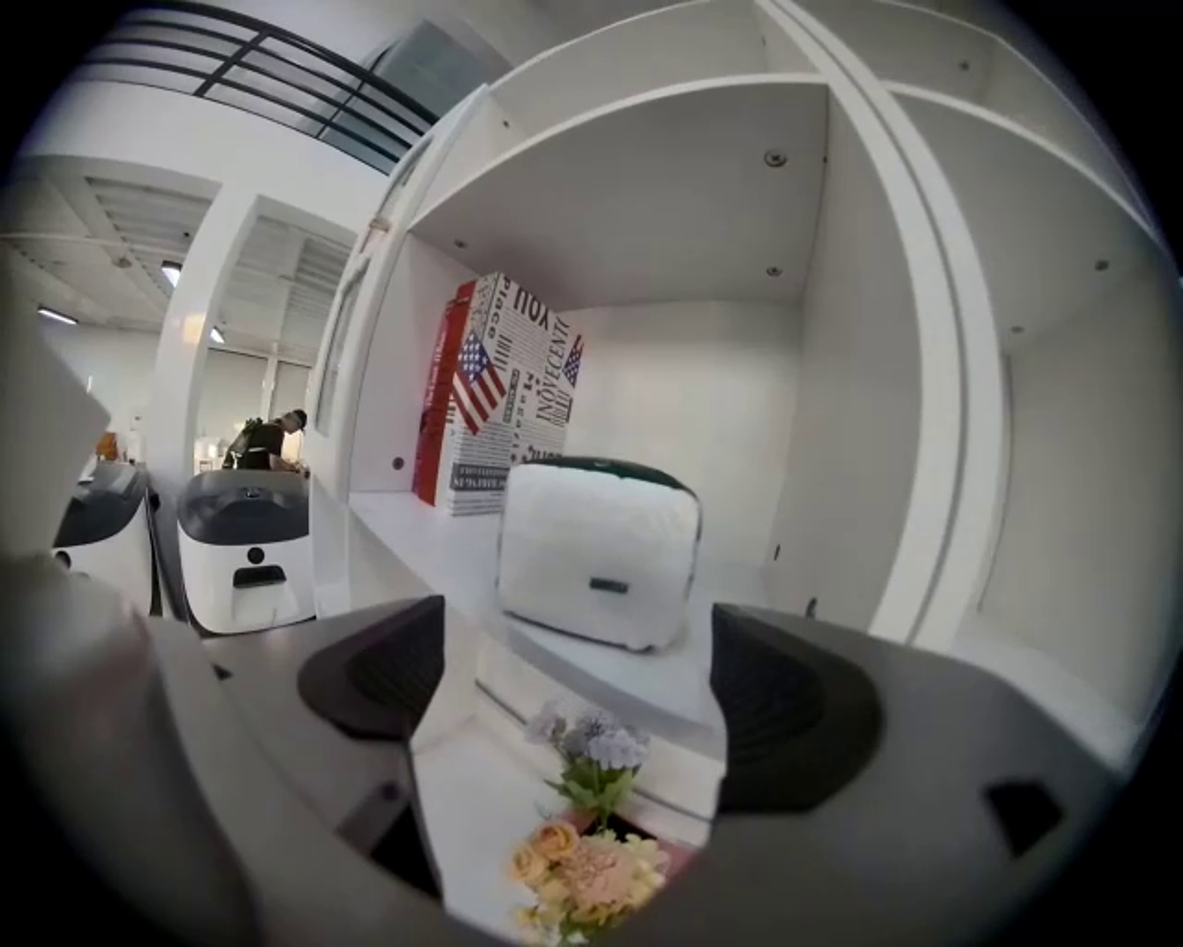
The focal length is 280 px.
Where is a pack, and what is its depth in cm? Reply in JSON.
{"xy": [601, 550], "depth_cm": 11.5}
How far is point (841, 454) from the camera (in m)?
0.110
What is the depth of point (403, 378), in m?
0.284
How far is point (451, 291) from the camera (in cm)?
30.0
